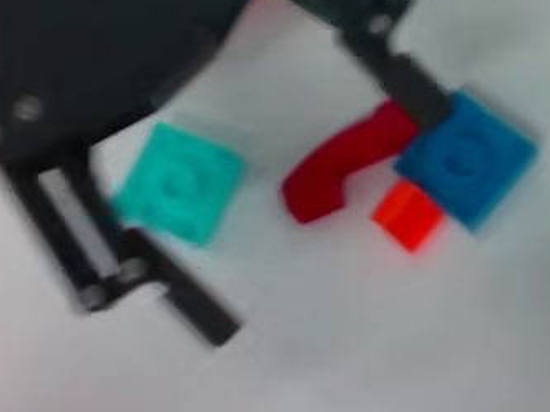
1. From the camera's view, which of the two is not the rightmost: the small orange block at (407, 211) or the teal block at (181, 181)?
the teal block
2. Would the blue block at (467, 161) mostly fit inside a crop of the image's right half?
yes
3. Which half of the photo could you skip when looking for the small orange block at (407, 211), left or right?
left
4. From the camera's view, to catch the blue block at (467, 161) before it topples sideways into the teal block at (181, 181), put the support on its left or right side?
left
